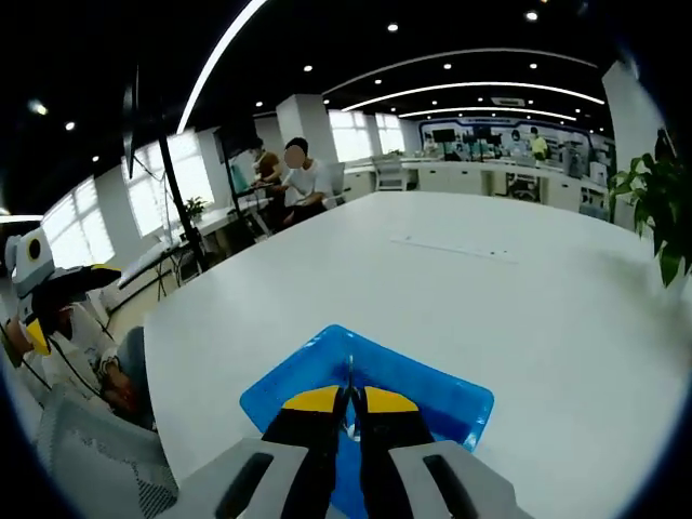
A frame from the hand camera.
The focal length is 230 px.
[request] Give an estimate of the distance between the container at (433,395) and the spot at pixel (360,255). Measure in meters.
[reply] 0.357 m.
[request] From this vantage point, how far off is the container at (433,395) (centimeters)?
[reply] 15.8 cm.
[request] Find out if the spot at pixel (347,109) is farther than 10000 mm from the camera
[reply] No.
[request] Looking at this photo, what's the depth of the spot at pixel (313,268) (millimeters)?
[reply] 472 mm.
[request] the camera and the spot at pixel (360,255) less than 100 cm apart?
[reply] Yes.
